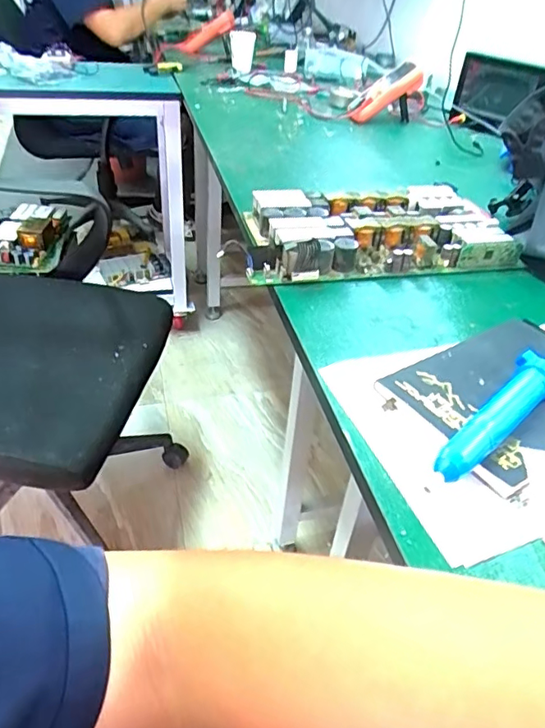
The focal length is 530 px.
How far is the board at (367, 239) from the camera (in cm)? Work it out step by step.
Edges: (246, 258), (519, 244)
Actual size ≈ 36.8 cm
Size in the image = √((519 − 246)² + (258 − 244)²) = 273 px
Depth = focal length × actual size / size in the image = 530 × 36.8 / 273 = 71.4 cm
